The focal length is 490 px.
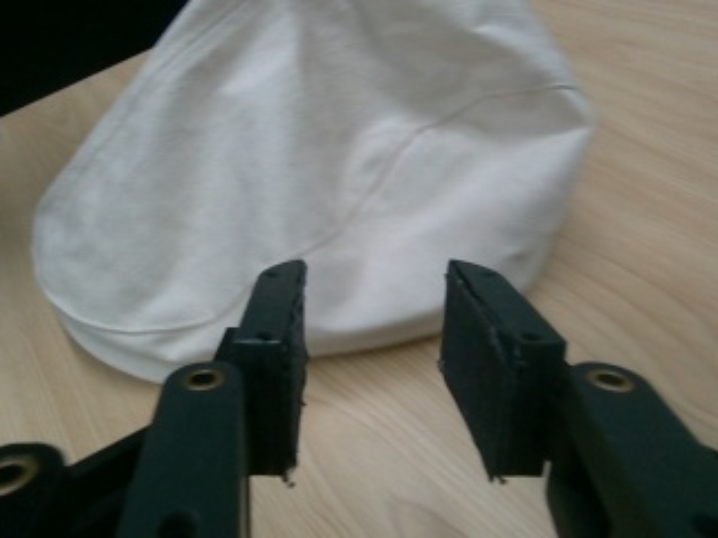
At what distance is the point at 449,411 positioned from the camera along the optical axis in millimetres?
171

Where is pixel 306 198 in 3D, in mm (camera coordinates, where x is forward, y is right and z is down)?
(190, -21, -28)

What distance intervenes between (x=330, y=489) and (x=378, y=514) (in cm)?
1.7

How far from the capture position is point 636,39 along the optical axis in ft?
1.043

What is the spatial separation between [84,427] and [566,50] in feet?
1.125

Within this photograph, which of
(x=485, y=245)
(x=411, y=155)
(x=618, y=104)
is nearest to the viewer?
(x=485, y=245)

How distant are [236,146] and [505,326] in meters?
0.149

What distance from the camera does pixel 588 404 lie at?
0.065 m

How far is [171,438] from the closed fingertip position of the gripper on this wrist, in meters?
0.063

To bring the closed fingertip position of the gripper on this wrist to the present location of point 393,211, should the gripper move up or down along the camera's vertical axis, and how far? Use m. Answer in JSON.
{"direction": "up", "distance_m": 0.030}

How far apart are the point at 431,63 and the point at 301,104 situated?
55 millimetres

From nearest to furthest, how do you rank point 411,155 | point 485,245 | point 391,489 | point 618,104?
point 391,489 → point 485,245 → point 411,155 → point 618,104

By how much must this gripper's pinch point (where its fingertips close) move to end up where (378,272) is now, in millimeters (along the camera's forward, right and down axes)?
(73, 4, -5)

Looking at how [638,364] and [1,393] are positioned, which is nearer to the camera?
[638,364]

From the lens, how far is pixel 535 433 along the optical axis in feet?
0.250

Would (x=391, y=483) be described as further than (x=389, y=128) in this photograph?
No

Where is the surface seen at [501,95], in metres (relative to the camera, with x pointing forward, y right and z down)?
(0.194, 0.056, -0.068)

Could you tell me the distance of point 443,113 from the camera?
0.206m

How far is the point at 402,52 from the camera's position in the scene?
0.656 feet

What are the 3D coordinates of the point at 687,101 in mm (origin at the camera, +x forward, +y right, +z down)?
(270, 176, -90)

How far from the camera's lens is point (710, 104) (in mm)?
267

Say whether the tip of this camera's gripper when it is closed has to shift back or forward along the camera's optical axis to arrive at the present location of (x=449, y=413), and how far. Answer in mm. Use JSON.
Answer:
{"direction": "forward", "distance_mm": 58}

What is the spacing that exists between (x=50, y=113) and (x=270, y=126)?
0.906 ft

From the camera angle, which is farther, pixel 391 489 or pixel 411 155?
pixel 411 155

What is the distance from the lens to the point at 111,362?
196mm

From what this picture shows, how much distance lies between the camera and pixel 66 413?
0.188 m

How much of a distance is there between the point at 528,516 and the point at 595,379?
0.098m
